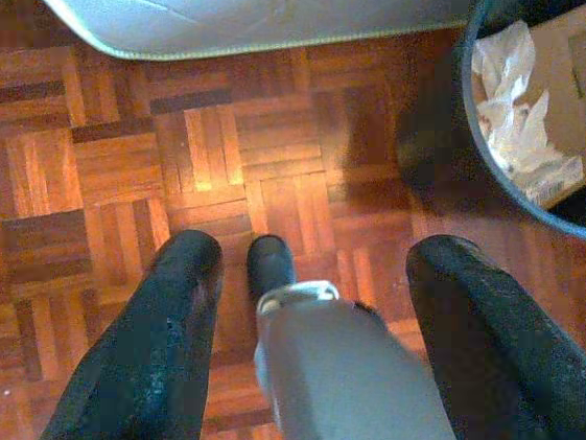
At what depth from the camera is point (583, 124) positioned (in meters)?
0.517

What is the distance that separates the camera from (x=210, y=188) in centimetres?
63.5

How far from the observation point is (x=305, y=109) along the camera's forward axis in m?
0.649

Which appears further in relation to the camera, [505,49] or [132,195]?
[132,195]

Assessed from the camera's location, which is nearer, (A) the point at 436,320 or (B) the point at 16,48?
(A) the point at 436,320

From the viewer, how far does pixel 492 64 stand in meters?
0.512

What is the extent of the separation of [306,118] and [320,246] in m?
0.194

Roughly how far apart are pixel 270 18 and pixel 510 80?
30.4 cm

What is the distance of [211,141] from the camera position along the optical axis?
0.638 metres

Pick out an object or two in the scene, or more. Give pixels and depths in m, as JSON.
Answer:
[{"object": "bin", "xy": [535, 106], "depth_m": 0.523}]

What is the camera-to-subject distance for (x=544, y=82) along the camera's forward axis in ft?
1.689

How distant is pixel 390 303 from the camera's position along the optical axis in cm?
64.9

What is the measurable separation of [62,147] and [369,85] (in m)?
0.469

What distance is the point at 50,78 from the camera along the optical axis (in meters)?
0.626

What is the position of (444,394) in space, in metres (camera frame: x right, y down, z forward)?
(0.031, 0.036, 0.087)

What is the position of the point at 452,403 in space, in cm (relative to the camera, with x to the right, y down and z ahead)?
(3.1, 3.6, 8.3)

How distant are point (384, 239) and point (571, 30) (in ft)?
1.125
